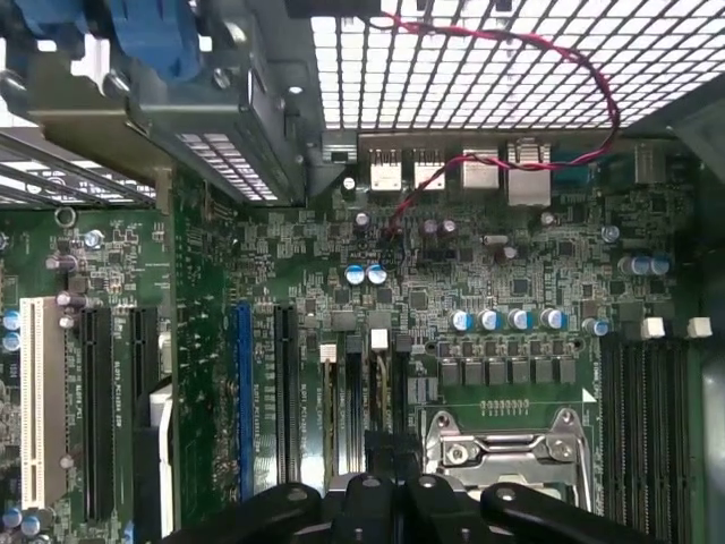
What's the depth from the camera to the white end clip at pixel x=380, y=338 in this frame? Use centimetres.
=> About 18.0 centimetres
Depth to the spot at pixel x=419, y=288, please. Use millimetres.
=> About 199 millimetres
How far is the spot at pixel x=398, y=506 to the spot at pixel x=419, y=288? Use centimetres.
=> About 10.2 centimetres
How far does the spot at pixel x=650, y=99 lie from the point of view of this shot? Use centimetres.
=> About 13.7 centimetres
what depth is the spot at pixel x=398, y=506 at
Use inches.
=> About 4.5 inches
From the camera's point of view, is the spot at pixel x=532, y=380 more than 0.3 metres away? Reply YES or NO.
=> NO
